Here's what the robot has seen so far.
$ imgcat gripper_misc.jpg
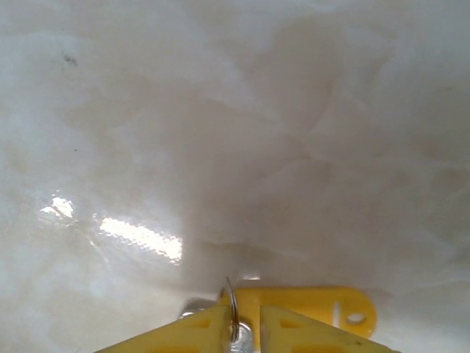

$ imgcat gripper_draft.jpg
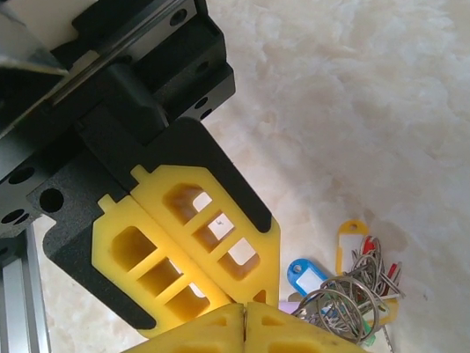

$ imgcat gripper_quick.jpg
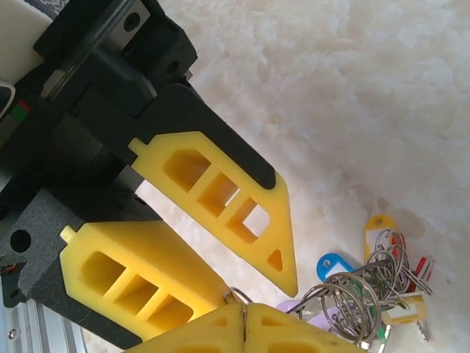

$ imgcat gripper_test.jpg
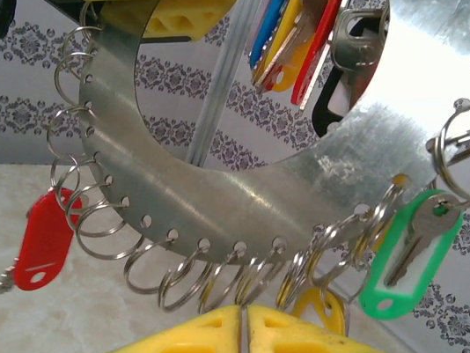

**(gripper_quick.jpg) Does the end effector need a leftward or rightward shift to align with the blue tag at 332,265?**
Right

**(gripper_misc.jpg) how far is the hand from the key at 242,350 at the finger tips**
~0.020 m

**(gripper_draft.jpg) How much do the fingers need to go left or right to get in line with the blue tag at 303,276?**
Right 0.043 m

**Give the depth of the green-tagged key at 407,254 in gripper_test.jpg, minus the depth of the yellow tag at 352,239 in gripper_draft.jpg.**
-0.159 m

